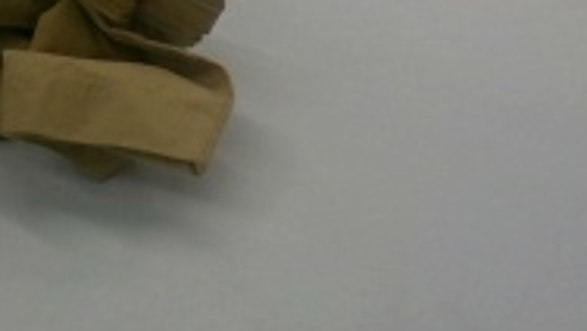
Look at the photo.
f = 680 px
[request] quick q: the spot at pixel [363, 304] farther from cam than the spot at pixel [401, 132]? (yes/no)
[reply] no
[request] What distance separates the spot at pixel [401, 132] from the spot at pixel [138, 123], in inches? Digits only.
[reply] 4.6
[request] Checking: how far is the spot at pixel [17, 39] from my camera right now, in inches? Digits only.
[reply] 9.6
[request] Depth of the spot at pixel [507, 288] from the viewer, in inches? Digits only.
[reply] 8.6
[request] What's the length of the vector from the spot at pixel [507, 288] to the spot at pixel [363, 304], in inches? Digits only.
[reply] 1.9
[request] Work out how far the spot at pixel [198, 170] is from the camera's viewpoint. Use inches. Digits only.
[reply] 8.5
